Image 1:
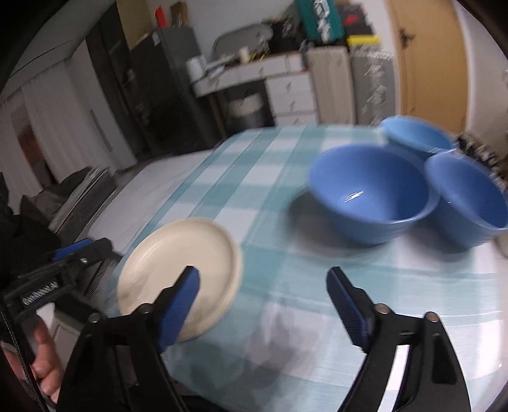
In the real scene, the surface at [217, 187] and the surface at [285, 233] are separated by 21 cm, point to point.
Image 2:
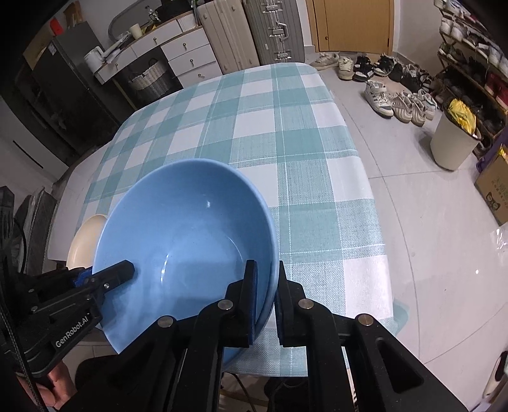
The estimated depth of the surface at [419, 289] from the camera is 51 cm.
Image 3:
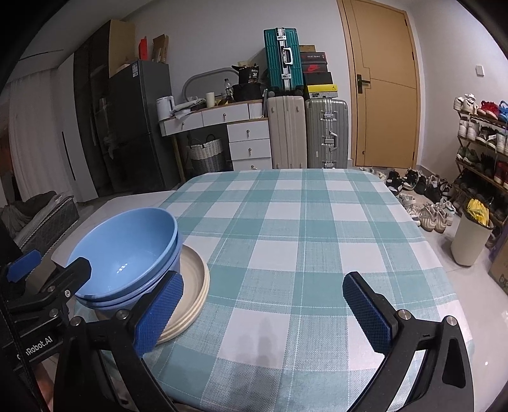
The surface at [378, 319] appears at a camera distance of 6 cm.
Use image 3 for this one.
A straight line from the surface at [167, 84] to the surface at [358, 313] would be 235 cm long.
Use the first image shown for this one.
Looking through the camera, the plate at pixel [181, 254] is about 28 cm away.
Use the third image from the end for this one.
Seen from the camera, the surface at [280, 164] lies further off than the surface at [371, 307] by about 36 cm.
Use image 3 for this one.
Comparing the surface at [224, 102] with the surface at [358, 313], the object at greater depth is the surface at [224, 102].
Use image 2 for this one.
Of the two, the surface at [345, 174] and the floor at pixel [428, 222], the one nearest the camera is the surface at [345, 174].
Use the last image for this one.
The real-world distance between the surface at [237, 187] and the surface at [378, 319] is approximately 55 cm.
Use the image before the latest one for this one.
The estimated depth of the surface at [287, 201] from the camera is 25 cm.
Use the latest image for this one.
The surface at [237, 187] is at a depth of 58 cm.
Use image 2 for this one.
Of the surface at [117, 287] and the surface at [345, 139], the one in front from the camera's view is the surface at [117, 287].
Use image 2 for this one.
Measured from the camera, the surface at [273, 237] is 11 cm away.
